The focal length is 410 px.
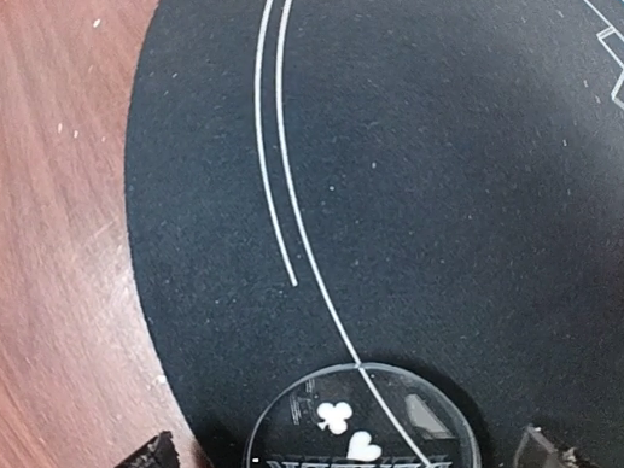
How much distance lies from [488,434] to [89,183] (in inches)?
5.66

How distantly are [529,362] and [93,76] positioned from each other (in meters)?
0.17

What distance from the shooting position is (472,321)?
10.0 cm

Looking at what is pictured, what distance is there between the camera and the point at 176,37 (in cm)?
12.9

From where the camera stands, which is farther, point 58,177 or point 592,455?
point 58,177

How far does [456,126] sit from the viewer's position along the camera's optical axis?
0.11 meters

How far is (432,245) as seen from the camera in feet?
0.34

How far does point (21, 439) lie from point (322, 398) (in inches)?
4.53

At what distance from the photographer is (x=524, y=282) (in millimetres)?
100

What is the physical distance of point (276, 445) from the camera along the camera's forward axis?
9.8 centimetres

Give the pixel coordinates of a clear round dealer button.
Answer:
[362,450]

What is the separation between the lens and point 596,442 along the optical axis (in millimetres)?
88

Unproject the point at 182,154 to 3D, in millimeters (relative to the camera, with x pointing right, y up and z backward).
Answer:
(-39, 24, -119)

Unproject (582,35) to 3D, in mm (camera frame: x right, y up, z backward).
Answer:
(95, 72, -112)

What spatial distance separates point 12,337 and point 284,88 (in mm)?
128

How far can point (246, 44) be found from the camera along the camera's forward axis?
0.12 m

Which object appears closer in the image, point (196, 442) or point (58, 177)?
point (196, 442)
